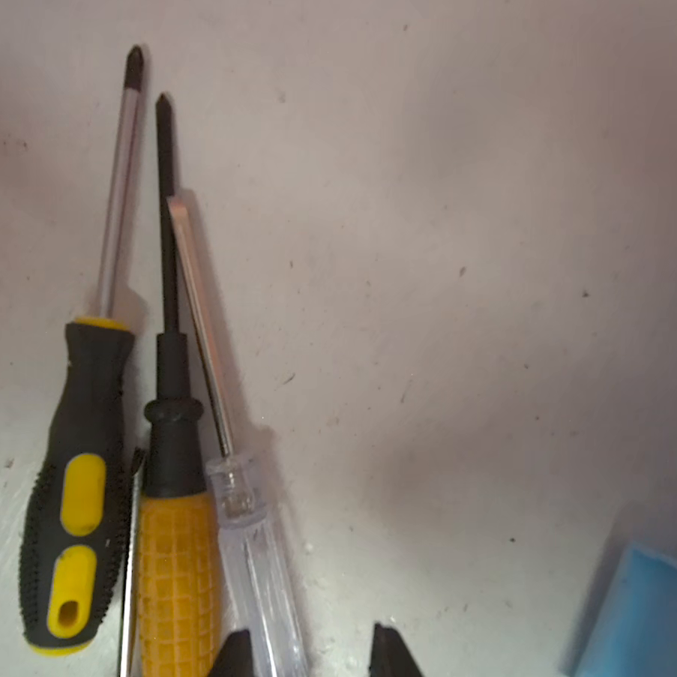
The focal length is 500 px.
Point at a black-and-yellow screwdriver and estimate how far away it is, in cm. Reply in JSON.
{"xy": [75, 527], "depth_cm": 12.9}
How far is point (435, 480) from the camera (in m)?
0.148
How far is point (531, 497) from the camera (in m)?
0.147
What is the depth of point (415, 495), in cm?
14.9
